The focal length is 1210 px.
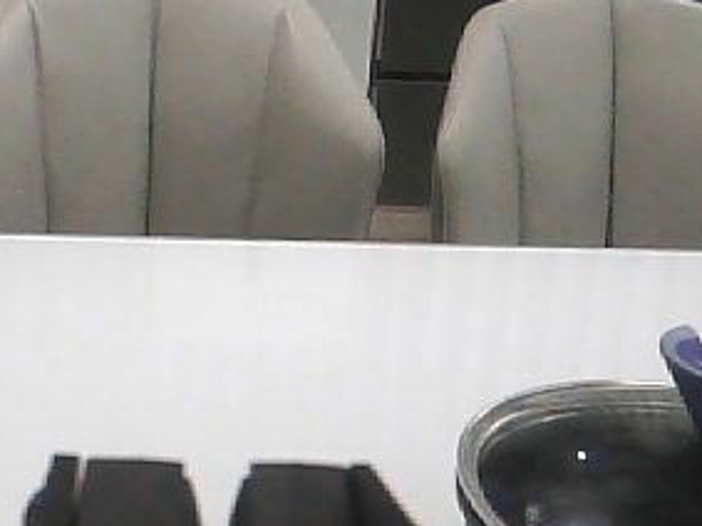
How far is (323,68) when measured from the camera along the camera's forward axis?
1.318m

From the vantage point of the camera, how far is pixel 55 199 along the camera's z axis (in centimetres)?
130.8

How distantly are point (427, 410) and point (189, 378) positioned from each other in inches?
5.16

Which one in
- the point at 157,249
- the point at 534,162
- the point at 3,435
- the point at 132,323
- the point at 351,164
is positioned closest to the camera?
the point at 3,435

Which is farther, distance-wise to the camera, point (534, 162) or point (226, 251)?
point (534, 162)

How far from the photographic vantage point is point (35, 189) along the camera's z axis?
1.282 m

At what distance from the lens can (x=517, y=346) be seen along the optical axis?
76.5cm

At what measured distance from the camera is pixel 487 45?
4.448ft

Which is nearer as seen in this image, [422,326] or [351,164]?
[422,326]

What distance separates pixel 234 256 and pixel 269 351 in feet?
0.602

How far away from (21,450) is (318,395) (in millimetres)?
169

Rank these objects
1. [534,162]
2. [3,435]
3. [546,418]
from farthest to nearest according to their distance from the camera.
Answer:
1. [534,162]
2. [3,435]
3. [546,418]

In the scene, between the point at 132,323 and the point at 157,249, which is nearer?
the point at 132,323

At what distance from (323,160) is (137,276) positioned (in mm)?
503

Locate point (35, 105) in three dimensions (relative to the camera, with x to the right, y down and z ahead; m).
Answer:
(-0.337, -0.169, 1.276)

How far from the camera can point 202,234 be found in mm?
1362

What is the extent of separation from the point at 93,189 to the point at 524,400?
3.089 feet

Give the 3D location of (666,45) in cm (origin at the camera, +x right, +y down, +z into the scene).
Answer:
(35.3, -24.6, 142.6)

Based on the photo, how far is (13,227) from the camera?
4.137 feet

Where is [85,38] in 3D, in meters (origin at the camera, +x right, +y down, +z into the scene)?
(-0.290, -0.246, 1.310)

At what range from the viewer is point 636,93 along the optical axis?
4.657 ft

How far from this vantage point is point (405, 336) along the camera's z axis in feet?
2.497

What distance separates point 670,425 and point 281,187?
92.5 cm
